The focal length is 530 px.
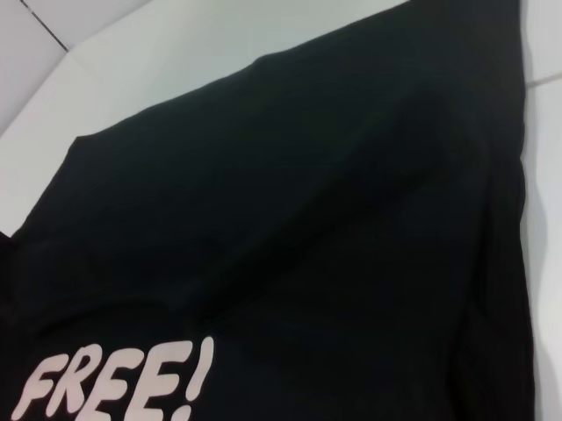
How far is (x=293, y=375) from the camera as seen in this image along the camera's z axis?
26.2 centimetres

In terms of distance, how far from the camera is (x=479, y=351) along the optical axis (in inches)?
8.82

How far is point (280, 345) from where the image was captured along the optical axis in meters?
0.280

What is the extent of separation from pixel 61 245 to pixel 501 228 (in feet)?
1.342

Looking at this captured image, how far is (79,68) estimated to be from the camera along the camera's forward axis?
0.952m

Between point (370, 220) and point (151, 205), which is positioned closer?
point (370, 220)

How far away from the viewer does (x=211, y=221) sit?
0.399 meters

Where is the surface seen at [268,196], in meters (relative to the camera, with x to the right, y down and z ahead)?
(-0.013, -0.012, 0.382)

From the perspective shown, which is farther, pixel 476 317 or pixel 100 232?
pixel 100 232

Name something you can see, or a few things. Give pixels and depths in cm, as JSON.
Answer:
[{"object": "black shirt", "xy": [307, 220], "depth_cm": 33.4}]

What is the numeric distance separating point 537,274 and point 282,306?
133 millimetres

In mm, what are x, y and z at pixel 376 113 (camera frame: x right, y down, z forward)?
(63, -70, 374)

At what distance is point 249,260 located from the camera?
339mm

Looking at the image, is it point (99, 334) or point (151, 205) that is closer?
point (99, 334)

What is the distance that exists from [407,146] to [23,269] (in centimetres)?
39.3

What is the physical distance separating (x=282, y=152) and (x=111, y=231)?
0.176 meters

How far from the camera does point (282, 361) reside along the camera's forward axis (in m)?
0.272

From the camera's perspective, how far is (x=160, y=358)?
325 mm
